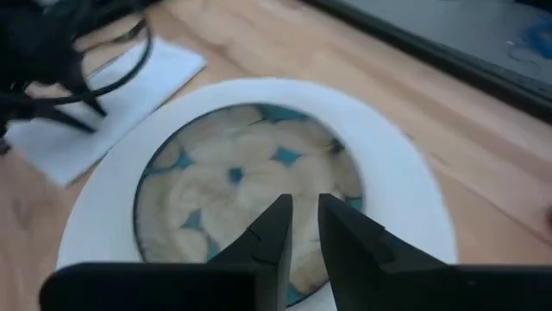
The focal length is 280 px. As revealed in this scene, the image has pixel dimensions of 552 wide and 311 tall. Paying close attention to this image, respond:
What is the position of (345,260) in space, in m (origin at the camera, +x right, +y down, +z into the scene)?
(0.018, 0.027, 0.075)

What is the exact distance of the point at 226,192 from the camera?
0.281 metres

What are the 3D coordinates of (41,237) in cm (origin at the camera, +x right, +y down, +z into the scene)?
(-23.4, 7.8, 27.5)

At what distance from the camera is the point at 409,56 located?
1.303ft

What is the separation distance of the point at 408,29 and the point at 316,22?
0.140 metres

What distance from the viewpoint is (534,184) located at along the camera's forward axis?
28.4cm

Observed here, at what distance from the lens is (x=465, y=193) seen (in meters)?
0.281

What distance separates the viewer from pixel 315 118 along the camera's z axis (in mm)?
304

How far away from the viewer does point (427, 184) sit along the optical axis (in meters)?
0.286

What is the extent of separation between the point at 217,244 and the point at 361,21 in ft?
1.257

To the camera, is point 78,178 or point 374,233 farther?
point 78,178

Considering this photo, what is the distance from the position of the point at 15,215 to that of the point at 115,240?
119 mm

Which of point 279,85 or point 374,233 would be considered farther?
point 279,85

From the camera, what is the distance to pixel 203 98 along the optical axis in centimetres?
36.6

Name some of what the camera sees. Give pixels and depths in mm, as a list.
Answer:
- patterned bowl (241, 180): 288 mm

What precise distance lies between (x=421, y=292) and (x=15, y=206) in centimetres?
39.5

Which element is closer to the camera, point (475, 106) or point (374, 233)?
point (374, 233)

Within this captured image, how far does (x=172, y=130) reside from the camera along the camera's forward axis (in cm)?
33.9
